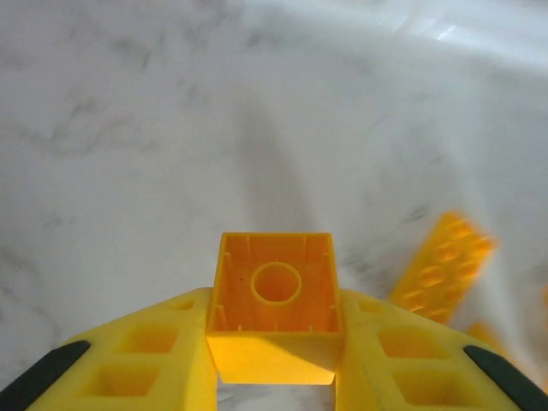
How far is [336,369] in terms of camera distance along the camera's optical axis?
0.085m

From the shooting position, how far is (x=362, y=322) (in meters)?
0.073

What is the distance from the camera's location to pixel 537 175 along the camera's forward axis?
8.18 inches

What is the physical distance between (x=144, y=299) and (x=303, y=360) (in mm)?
118

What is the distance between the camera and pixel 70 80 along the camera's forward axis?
0.600 ft

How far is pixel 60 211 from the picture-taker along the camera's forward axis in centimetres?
17.4

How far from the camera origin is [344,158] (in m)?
0.195

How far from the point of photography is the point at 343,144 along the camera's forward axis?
19.6 cm

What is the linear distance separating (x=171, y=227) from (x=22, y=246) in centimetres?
7.5

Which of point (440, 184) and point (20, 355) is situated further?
point (440, 184)

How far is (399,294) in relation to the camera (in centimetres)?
18.0

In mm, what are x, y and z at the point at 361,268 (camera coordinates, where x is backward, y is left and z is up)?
(-188, -50, -36)

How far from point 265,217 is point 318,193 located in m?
0.033

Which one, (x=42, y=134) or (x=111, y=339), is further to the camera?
(x=42, y=134)

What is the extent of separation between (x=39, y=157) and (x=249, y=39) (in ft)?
0.438

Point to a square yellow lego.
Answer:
[275, 296]

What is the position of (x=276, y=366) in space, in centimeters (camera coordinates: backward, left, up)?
(-8.5, -0.1, -4.1)

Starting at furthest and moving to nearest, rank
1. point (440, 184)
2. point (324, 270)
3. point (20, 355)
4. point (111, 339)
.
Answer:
point (440, 184) > point (20, 355) > point (324, 270) > point (111, 339)
